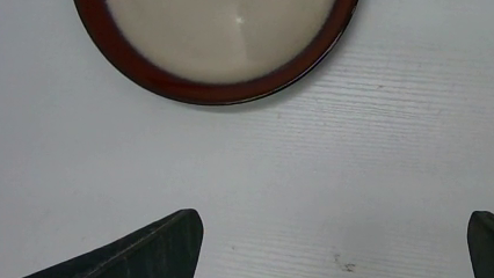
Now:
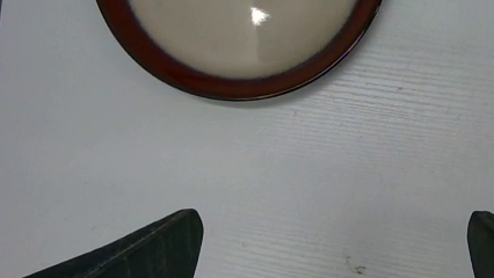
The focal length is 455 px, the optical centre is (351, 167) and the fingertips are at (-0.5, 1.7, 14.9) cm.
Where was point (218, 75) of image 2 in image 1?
[201, 81]
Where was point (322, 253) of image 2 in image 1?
[312, 252]
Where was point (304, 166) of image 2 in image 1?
[290, 167]
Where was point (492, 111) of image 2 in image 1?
[472, 105]
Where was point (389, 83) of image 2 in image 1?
[369, 82]
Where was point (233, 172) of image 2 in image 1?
[220, 176]
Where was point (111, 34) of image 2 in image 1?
[94, 44]
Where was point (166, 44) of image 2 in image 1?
[149, 53]
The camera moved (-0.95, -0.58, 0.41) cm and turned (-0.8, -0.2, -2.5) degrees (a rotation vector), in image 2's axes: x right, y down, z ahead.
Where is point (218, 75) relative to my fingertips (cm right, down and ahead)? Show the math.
In image 1: (201, 81)
Lens distortion: small
Corrected for the turn = (201, 81) rotated by (0.8, 0.2, 2.5) degrees = (206, 68)
Disparity in x = 206 - 218 = -12 px
Pixels from centre = 206 - 351 = -145 px
Depth = (focal length × move right - pixels from centre × move ahead) / disparity = (455 × (-0.95) - (-145) × 0.41) / (-12) = (-432.25 - (-59.45)) / (-12) = -372.8 / (-12) = 31.1 cm
Right of the camera = (x - centre x) × depth / focal length = (218 - 351) × 31.1 / 455 = -9.1 cm
Down from the camera = (y - centre y) × depth / focal length = (75 - 167) × 31.1 / 455 = -6.3 cm
Offset = (right, down, depth) - fingertips = (-9.1, -6.3, 31.1) - (-0.5, 1.7, 14.9) = (-8.6, -8.0, 16.2) cm
Between the fingers? no
